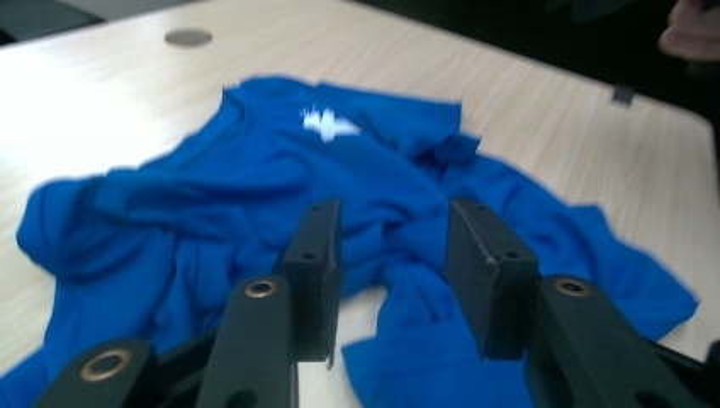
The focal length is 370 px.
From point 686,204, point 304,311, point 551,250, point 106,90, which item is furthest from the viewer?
point 106,90

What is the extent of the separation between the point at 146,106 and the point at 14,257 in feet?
0.509

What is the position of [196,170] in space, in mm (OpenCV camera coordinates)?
(-112, -23, 251)

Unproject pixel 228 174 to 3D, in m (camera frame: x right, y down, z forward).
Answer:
(-0.088, -0.020, 0.245)

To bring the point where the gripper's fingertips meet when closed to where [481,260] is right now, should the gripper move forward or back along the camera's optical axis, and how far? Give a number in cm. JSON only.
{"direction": "back", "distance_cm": 3.6}

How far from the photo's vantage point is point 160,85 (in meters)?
0.328

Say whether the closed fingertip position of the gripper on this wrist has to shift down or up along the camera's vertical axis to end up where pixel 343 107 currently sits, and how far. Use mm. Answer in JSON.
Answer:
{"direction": "up", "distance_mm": 87}

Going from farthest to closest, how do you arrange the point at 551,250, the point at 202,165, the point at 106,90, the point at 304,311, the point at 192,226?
the point at 106,90
the point at 202,165
the point at 551,250
the point at 192,226
the point at 304,311

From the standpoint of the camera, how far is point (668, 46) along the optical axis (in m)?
0.235

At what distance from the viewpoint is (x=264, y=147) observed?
0.277m

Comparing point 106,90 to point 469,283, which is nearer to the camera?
point 469,283

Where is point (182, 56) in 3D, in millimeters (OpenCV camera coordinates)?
(-180, -149, 370)

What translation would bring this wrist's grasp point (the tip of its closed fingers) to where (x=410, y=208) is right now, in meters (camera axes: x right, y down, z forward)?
(0.019, -0.005, 0.103)

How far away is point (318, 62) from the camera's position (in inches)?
15.54

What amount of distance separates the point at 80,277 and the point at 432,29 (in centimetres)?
48.3

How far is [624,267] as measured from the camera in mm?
213

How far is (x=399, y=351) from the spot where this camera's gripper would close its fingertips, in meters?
0.083

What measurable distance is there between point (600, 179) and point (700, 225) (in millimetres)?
72

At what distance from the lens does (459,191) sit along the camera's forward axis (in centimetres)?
25.2

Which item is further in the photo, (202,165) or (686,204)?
(686,204)

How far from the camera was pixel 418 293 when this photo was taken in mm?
193

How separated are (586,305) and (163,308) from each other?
16.9 centimetres

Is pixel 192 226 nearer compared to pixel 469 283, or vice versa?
pixel 469 283

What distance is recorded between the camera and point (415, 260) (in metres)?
0.208

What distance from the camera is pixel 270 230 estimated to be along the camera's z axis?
217 millimetres

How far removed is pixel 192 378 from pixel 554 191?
286 millimetres

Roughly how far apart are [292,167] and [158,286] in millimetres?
112
